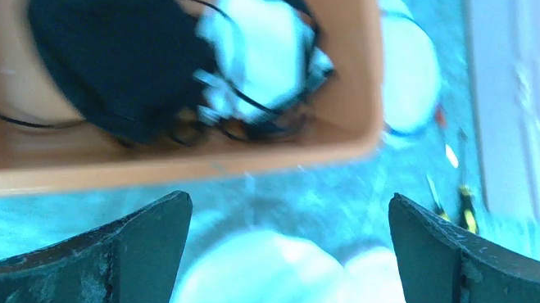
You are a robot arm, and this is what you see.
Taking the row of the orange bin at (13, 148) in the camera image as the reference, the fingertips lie below it.
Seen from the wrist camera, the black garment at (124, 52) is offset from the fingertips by 14 cm to the left.
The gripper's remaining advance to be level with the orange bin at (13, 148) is 11 cm.
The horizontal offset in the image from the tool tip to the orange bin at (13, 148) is 24 cm to the left.
